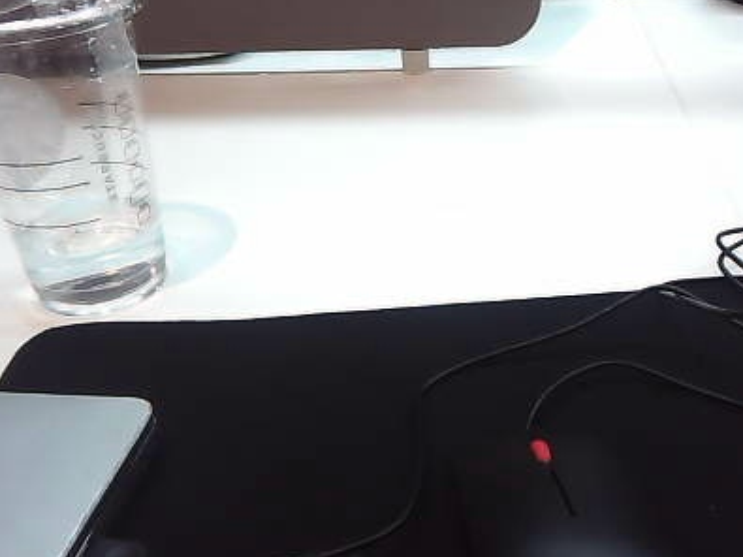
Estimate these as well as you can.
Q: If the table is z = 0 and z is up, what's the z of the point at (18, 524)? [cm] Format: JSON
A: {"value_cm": 2.4}
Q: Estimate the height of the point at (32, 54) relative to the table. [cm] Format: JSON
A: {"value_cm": 13.1}
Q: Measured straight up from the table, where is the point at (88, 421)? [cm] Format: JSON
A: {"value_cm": 2.5}
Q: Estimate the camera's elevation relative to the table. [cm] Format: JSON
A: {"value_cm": 22.6}
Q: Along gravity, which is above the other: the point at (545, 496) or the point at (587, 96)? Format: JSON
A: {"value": "point at (545, 496)"}
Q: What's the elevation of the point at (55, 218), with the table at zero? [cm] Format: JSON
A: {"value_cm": 5.4}
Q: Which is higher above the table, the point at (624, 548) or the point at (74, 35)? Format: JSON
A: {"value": "point at (74, 35)"}
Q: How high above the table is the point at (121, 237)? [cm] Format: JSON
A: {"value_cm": 3.8}
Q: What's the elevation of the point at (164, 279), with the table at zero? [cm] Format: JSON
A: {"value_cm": 0.0}
